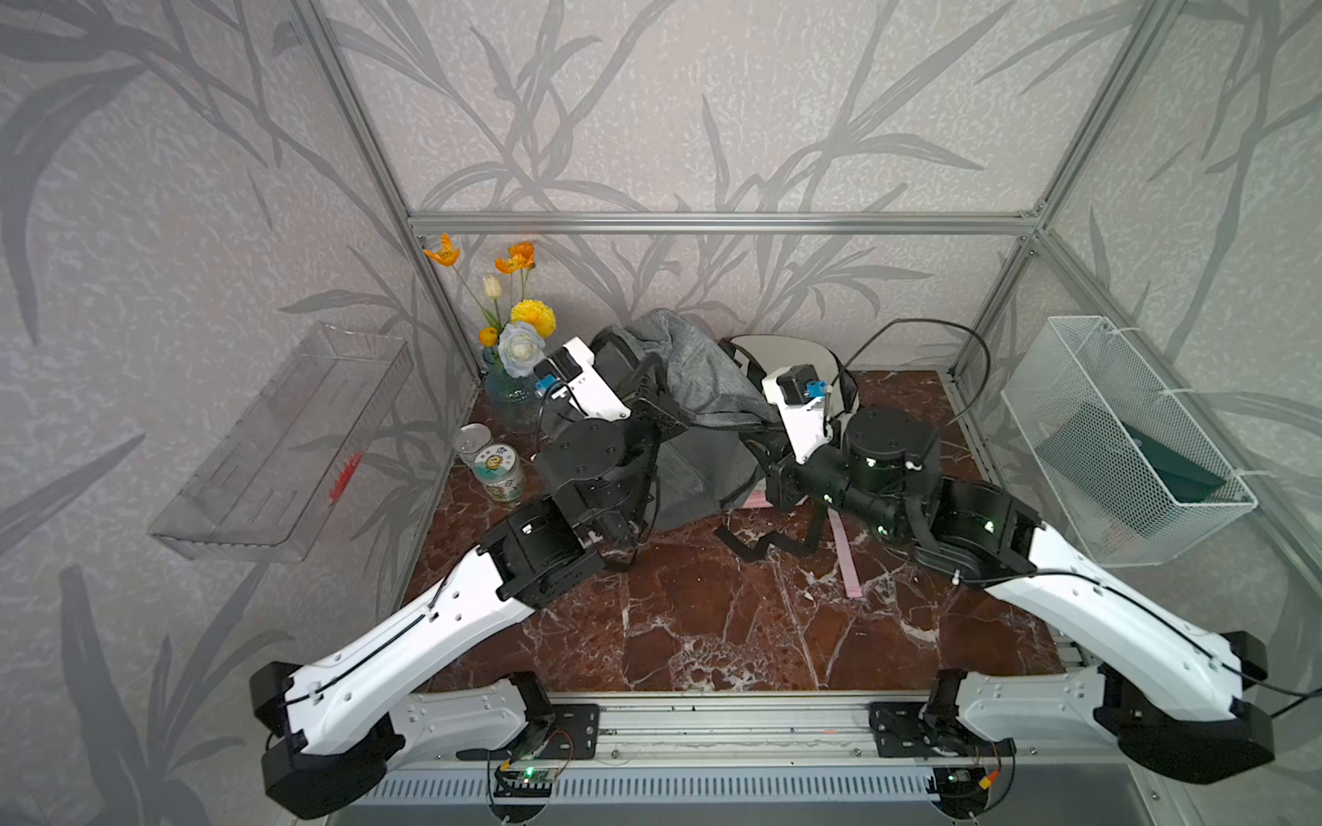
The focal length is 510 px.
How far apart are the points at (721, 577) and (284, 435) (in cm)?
70.3
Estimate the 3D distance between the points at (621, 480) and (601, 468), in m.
0.021
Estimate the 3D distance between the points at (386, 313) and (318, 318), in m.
0.180
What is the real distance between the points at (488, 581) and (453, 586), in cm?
3.2
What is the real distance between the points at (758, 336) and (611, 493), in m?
0.849
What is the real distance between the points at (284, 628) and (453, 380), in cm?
57.5
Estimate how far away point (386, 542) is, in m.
0.936
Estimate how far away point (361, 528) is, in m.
0.867
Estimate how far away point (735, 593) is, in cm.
88.9
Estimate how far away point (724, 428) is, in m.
0.546
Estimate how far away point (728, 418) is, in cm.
55.1
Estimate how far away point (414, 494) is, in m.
1.030
